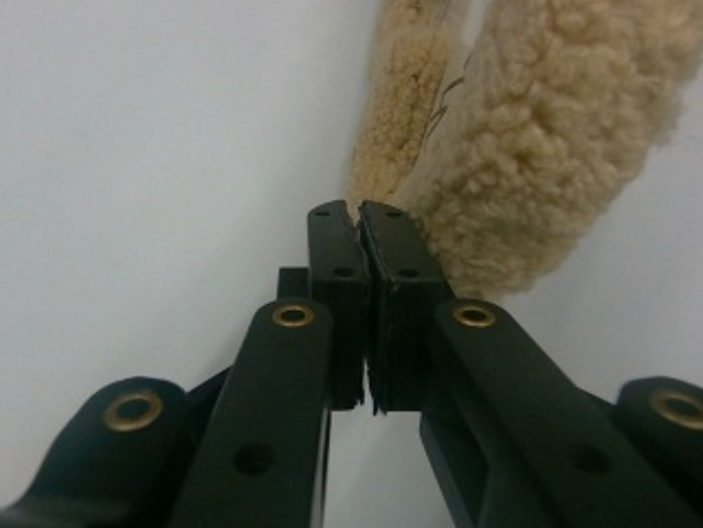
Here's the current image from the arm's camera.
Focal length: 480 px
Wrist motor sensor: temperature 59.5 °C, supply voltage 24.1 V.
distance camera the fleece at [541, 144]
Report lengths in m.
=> 0.098
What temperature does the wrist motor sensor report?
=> 59.5 °C.
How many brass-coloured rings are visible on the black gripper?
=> There are four brass-coloured rings visible on the gripper.
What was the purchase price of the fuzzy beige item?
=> The purchase price of the fuzzy beige item cannot be determined from the photo.
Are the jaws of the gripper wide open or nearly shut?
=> The jaws of the gripper are nearly shut.
